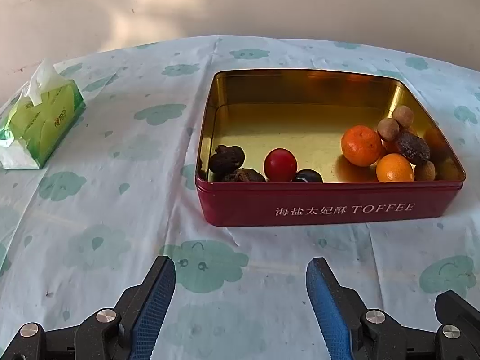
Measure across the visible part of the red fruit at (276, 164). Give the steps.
True span ≈ 2.9 cm
Endpoints: (264, 164), (297, 165)
Span in the image = √((297 - 264)² + (165 - 164)²) = 33 px
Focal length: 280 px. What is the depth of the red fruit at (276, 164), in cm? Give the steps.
Distance = focal length · true span / span in the image = 280 · 2.9 / 33 = 24.6 cm
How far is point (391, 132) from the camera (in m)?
0.238
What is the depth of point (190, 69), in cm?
41.2
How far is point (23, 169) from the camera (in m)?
0.288
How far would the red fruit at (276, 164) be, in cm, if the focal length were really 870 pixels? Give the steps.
Distance = focal length · true span / span in the image = 870 · 2.9 / 33 = 76.5 cm
